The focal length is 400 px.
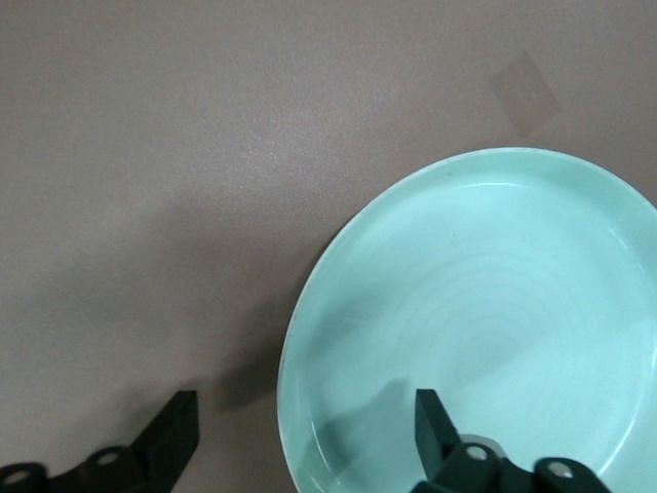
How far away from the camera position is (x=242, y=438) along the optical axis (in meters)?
0.159

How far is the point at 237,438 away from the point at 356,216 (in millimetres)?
101

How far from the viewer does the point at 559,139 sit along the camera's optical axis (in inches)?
6.76

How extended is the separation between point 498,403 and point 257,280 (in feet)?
0.388

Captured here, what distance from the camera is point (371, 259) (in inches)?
6.26

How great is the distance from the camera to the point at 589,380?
0.594 ft

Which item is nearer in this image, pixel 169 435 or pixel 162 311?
pixel 169 435

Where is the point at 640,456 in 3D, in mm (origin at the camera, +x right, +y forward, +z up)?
(142, 182, -94)

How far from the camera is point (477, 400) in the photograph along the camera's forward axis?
17.3cm

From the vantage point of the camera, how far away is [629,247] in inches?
6.87

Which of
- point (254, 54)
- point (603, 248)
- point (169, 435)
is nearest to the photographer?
point (169, 435)

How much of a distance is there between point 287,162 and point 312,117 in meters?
0.020

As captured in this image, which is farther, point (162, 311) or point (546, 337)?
point (546, 337)

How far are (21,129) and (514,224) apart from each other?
19.2 cm

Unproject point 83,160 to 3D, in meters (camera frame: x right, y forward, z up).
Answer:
(-0.090, 0.143, 0.033)

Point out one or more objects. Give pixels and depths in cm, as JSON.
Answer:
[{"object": "pale green plate", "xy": [481, 319], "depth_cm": 17.0}]

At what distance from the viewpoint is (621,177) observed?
0.178 m

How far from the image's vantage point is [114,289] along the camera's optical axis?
148mm
